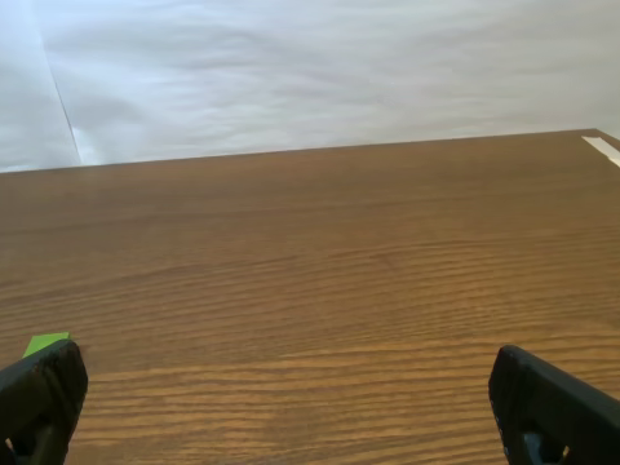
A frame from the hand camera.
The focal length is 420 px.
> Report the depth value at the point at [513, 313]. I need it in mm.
353 millimeters
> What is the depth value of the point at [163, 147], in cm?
60.4 centimeters
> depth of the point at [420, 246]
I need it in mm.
429 millimeters
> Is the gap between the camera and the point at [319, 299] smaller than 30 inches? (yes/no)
yes
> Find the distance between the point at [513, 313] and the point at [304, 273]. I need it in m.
0.180 meters
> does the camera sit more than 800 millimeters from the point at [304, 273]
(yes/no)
no
